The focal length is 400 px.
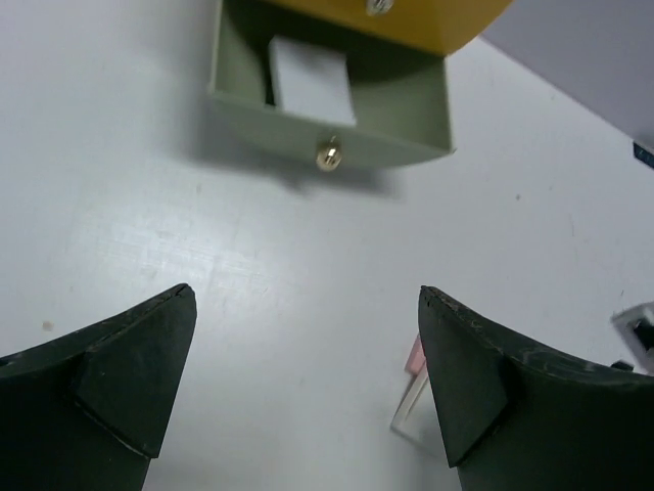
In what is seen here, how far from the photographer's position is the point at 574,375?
0.219ft

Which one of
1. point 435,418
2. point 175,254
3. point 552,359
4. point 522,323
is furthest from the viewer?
point 522,323

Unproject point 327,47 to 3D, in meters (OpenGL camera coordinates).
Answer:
(0.008, 0.184, -0.363)

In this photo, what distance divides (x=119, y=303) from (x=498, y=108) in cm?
51.9

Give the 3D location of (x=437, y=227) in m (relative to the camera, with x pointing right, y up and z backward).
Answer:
(0.134, 0.025, -0.454)

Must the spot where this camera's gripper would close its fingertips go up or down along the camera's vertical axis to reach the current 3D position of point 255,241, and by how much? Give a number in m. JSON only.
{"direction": "up", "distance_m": 0.023}

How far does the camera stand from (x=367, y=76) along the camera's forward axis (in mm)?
399

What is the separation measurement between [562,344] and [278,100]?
45.4 centimetres

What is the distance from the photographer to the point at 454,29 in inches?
13.32

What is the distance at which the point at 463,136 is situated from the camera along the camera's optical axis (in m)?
0.50

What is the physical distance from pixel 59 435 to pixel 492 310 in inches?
18.26

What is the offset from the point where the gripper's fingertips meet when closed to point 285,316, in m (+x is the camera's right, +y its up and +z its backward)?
(-0.024, -0.043, -0.206)

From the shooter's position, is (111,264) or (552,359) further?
(111,264)

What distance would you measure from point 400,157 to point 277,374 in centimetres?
21.8

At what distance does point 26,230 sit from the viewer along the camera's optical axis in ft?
0.94

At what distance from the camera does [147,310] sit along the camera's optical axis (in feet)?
0.37

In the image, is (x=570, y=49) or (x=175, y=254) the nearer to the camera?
(x=175, y=254)

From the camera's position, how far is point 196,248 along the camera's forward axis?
33.5 cm

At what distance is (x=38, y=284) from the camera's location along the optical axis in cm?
28.2

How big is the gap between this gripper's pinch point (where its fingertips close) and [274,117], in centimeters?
18.6

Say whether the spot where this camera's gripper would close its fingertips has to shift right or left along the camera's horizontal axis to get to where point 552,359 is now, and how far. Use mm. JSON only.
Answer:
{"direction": "right", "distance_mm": 51}

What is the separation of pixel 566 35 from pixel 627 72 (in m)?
0.12

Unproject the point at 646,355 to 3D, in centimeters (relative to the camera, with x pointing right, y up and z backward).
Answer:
(21.3, -6.9, -25.8)

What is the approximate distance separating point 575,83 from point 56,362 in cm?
74.1

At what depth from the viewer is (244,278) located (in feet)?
1.14

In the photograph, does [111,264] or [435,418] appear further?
[435,418]

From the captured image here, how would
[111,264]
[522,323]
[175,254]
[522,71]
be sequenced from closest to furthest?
[111,264] < [175,254] < [522,323] < [522,71]
